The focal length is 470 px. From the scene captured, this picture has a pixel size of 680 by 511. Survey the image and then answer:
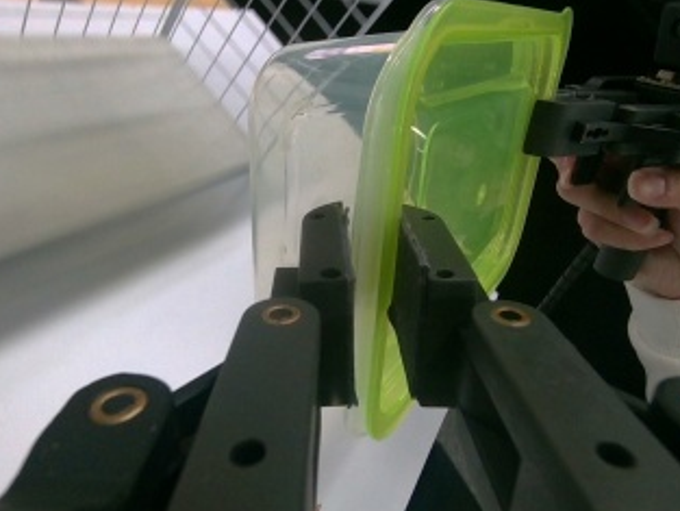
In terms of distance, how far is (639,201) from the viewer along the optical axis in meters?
0.215

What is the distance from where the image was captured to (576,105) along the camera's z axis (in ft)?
0.632

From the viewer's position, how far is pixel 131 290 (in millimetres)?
300

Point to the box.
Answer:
[420,192]

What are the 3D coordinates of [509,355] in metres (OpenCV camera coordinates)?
(0.024, 0.014, 0.068)

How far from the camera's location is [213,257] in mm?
357

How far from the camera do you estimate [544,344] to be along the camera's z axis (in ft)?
0.230

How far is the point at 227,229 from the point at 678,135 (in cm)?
30.0

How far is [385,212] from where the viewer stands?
102 mm

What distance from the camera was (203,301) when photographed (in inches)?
13.02

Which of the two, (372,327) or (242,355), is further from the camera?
(372,327)

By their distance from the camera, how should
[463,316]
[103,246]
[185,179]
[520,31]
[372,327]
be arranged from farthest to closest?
1. [185,179]
2. [103,246]
3. [520,31]
4. [372,327]
5. [463,316]

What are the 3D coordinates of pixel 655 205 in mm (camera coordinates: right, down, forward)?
(144, -23, 216)

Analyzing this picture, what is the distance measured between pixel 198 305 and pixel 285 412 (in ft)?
0.935

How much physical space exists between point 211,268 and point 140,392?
0.299 m

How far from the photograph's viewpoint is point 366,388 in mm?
115

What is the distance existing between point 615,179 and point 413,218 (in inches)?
7.50

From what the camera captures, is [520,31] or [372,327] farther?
[520,31]
